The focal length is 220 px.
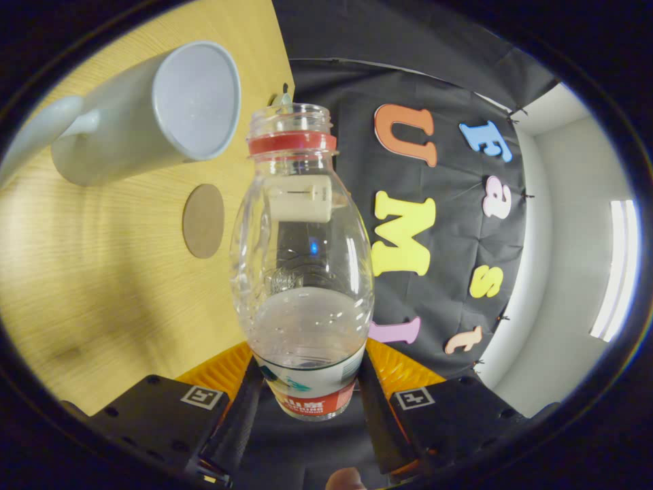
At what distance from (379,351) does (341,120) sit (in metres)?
0.726

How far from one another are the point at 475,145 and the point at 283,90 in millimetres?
752

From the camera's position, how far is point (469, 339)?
85.2 cm

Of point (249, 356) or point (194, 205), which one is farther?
point (194, 205)

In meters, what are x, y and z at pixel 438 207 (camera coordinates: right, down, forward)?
(0.405, -0.153, 0.706)

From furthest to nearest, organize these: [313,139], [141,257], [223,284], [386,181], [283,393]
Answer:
1. [386,181]
2. [223,284]
3. [141,257]
4. [283,393]
5. [313,139]

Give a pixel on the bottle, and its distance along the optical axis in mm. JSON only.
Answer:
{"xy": [303, 272], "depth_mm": 77}

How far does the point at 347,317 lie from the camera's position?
8.3cm

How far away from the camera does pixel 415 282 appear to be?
2.584 ft

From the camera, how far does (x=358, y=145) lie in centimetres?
63.1

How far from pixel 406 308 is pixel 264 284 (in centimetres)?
85.0

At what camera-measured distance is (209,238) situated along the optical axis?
24.3 cm

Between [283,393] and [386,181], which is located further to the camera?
[386,181]

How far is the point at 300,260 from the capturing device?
7.7cm

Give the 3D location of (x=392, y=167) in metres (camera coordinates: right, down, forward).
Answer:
(0.221, -0.289, 0.655)

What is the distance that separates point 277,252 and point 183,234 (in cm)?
17.1

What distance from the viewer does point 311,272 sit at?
3.04 inches

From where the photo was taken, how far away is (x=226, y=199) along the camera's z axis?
278 mm
